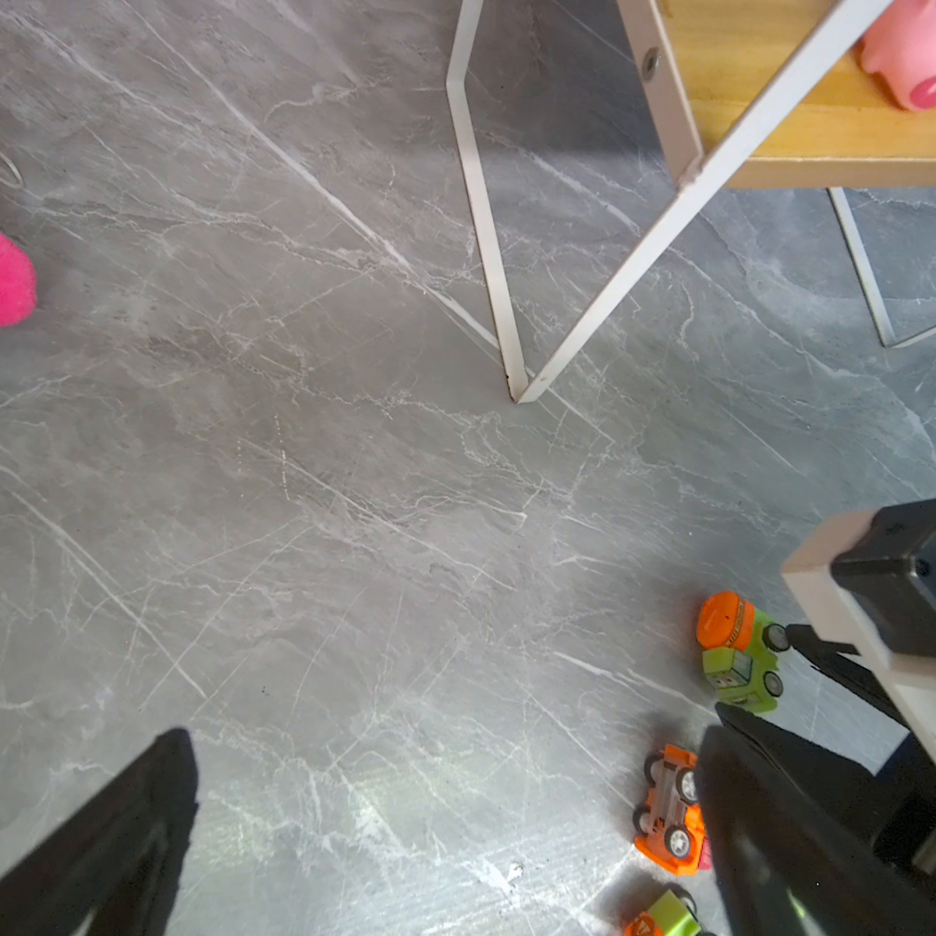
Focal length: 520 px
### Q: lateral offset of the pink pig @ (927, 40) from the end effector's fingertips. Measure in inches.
right 5.4 in

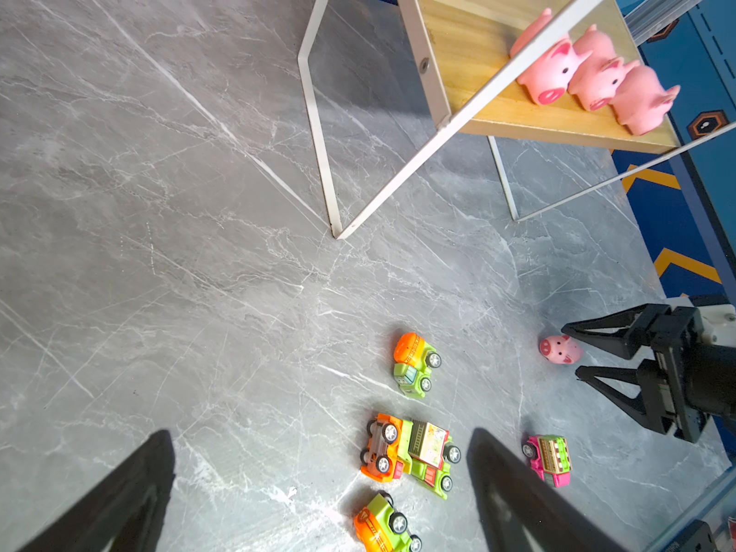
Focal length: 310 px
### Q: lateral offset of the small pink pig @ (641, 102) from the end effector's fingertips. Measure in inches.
right 9.4 in

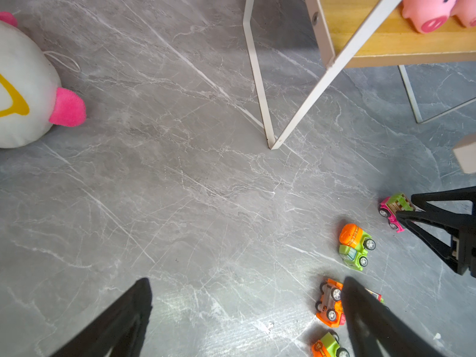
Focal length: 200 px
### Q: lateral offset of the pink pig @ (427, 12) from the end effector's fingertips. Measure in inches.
right 5.1 in

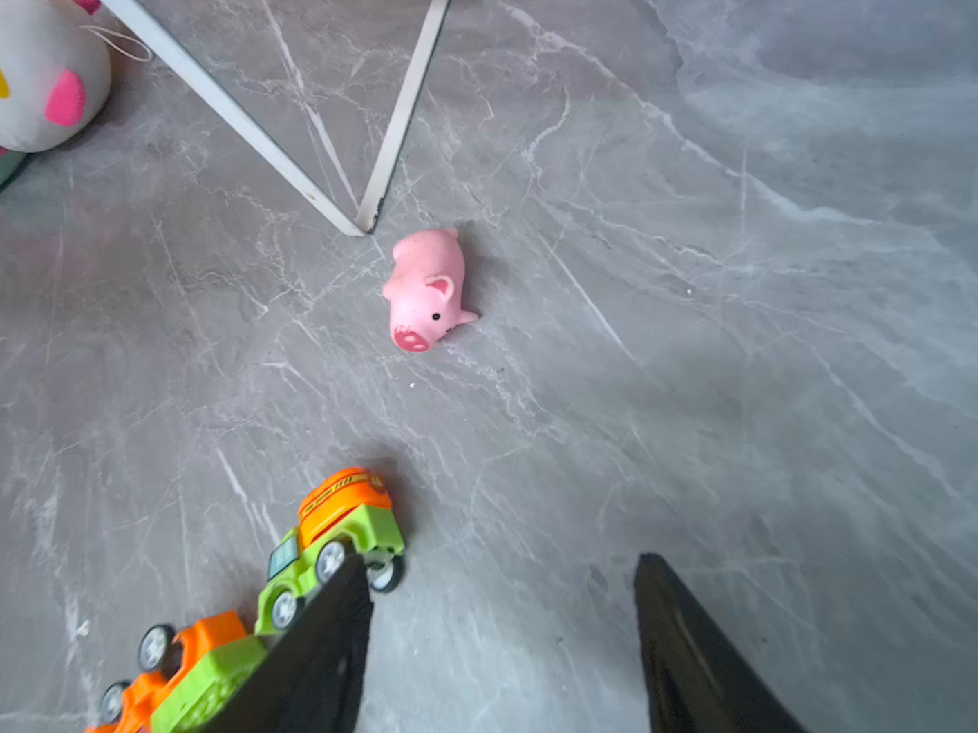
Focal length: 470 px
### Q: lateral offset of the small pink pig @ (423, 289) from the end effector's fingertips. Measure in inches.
left 1.2 in

